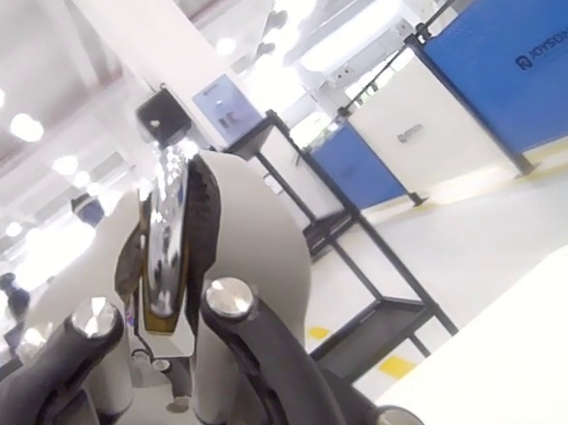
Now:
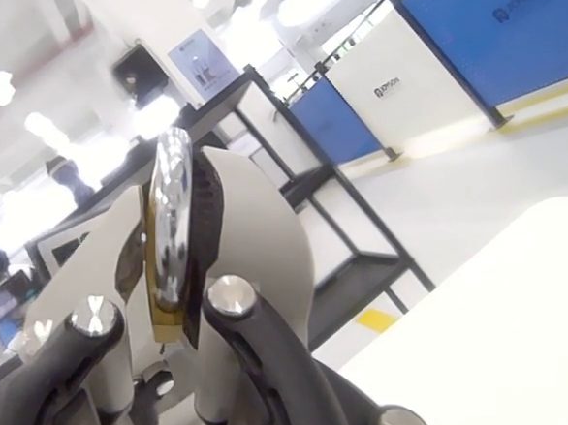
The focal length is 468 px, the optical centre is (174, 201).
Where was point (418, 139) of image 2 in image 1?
[443, 185]
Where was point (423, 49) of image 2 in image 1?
[445, 95]
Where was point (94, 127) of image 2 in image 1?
[118, 167]
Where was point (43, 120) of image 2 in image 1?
[69, 160]
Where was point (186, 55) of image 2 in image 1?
[210, 99]
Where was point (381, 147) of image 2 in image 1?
[405, 192]
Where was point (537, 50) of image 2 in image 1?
[562, 97]
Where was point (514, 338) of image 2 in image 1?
[536, 384]
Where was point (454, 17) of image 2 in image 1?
[476, 64]
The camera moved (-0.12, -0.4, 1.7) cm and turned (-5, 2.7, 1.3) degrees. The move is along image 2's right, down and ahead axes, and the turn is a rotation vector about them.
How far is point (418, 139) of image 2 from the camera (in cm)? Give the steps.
Same point in image 1: (443, 185)
Lens distortion: too large to triangulate
Depth ≈ 365.0 cm
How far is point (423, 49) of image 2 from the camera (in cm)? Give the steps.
Same point in image 1: (445, 95)
Lens distortion: too large to triangulate
Depth ≈ 297.3 cm
